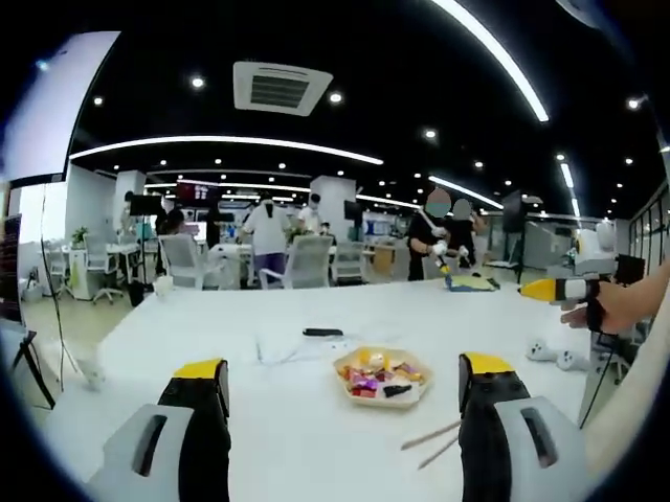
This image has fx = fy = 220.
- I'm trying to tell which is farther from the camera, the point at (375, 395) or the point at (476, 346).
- That would be the point at (476, 346).
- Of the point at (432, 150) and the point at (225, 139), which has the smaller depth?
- Should be the point at (225, 139).
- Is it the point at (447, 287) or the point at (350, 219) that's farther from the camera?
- That would be the point at (350, 219).
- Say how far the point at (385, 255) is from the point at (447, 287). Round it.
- Close to 12 ft.
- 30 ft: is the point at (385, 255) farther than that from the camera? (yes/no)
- No
